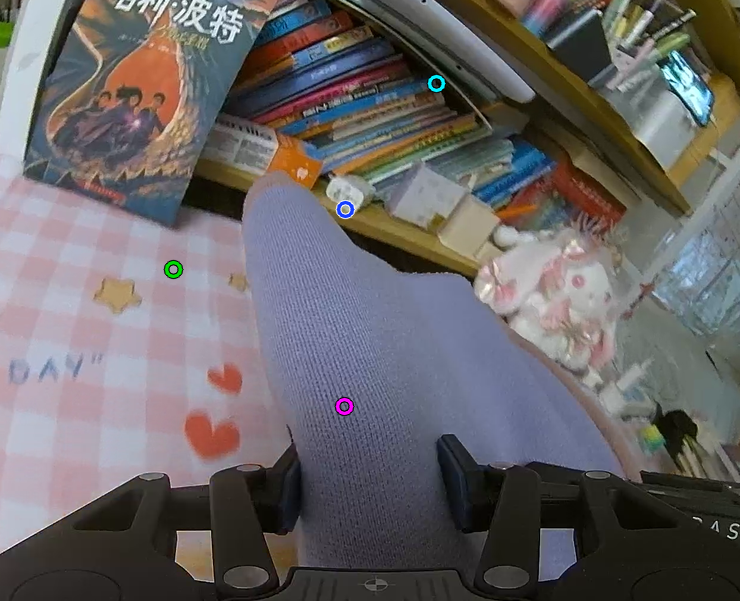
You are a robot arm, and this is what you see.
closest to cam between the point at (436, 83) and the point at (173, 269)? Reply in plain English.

Between the point at (436, 83) and the point at (173, 269), the one more in the foreground is the point at (173, 269).

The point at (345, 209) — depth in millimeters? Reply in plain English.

The point at (345, 209) appears at a camera distance of 501 mm.

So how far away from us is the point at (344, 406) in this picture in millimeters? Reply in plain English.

The point at (344, 406) is at a depth of 125 mm.

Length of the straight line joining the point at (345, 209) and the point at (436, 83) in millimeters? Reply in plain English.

As the crow flies, the point at (345, 209) to the point at (436, 83) is 201 mm.

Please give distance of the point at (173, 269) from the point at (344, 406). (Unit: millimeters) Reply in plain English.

As the crow flies, the point at (173, 269) to the point at (344, 406) is 258 mm.

